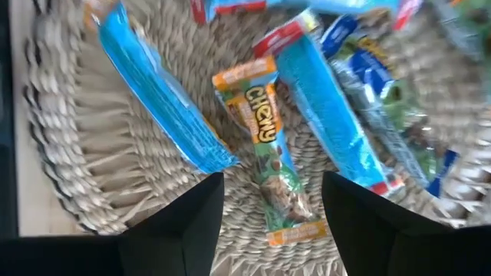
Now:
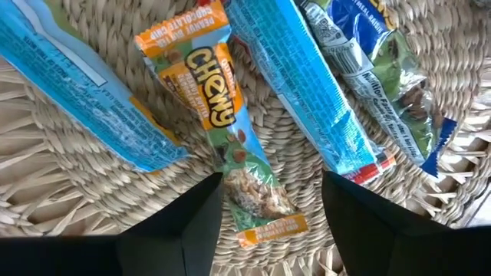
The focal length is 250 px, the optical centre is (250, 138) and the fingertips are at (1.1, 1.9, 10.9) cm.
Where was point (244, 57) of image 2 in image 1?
[283, 93]
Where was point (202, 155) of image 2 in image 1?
[245, 165]
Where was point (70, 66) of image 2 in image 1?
[171, 94]
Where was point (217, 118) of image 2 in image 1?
[263, 135]
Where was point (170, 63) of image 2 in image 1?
[234, 95]
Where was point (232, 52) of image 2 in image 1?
[276, 89]
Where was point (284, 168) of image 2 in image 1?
[309, 182]
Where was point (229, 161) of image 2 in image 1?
[268, 168]
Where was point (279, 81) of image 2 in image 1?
[310, 112]
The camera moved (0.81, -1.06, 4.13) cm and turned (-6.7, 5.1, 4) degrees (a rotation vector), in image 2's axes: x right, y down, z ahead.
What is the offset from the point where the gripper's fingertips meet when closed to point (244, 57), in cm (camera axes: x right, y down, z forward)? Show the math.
Match in image 1: (283, 93)
Lens distortion: small
With the camera's turn undone = (283, 93) rotated by (6.7, -5.1, -4) degrees = (257, 61)
Disparity in x = 257 - 244 = 13 px
Pixels from centre = 257 - 250 = 7 px
Depth = (focal length * move right - pixels from centre * move ahead) / disparity = (250 * 0.81 - 7 * 4.13) / 13 = (202.5 - 28.91) / 13 = 173.59 / 13 = 13.4 cm
Right of the camera = (x - centre x) * depth / focal length = (244 - 250) * 13.4 / 250 = -0.3 cm
Down from the camera = (y - centre y) * depth / focal length = (57 - 138) * 13.4 / 250 = -4.3 cm
From the fingertips = (right, down, depth) - fingertips = (-0.3, -4.3, 13.4) - (1.1, 1.9, 10.9) = (-1.4, -6.2, 2.5) cm
Would closing now pinch that exact spot? no
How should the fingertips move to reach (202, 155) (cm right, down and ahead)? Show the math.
Match in image 1: (245, 165)
Lens distortion: small
With the camera's turn undone = (245, 165) rotated by (6.7, -5.1, -4) degrees = (224, 137)
Disparity in x = 224 - 202 = 22 px
Pixels from centre = 224 - 250 = -26 px
Depth = (focal length * move right - pixels from centre * move ahead) / disparity = (250 * 0.81 - (-26) * 4.13) / 22 = (202.5 - (-107.38)) / 22 = 309.88 / 22 = 14.1 cm
Right of the camera = (x - centre x) * depth / focal length = (202 - 250) * 14.1 / 250 = -2.7 cm
Down from the camera = (y - centre y) * depth / focal length = (155 - 138) * 14.1 / 250 = 1.0 cm
From the fingertips = (right, down, depth) - fingertips = (-2.7, 1.0, 14.1) - (1.1, 1.9, 10.9) = (-3.8, -0.9, 3.2) cm
Would closing now pinch that exact spot? no
